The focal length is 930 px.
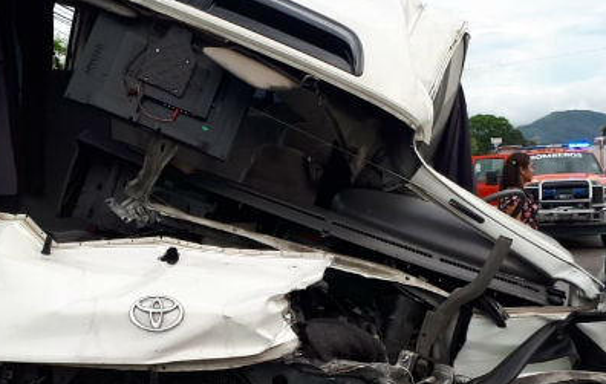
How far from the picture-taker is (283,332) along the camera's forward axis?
3.03 metres

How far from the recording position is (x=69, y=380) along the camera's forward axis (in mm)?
2999

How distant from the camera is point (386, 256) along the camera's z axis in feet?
12.7

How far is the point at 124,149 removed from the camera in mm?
4013

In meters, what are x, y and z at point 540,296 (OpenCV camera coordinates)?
(0.99, 0.43, 3.93)

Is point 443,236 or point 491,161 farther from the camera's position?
point 491,161

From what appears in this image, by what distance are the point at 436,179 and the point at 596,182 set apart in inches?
591

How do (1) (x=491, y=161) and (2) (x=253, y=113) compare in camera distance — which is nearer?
(2) (x=253, y=113)

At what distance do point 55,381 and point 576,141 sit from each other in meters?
21.7

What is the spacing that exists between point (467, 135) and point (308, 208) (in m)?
1.83

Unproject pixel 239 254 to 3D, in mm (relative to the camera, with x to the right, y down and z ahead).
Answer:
(-228, 225, 3334)

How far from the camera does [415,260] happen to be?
3818mm

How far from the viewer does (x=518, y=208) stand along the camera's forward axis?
21.6 feet

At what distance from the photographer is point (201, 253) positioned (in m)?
3.30

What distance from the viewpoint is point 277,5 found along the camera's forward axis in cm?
340

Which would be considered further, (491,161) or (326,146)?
(491,161)

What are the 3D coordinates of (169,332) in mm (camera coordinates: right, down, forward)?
(-415, 437, 2862)

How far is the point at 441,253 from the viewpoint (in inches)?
152

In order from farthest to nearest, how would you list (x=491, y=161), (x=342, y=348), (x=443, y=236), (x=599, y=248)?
(x=491, y=161)
(x=599, y=248)
(x=443, y=236)
(x=342, y=348)

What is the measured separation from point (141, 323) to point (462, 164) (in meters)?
2.95

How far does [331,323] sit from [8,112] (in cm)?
182

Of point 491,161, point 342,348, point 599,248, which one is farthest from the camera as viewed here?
point 491,161

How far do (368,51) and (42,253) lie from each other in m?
1.39
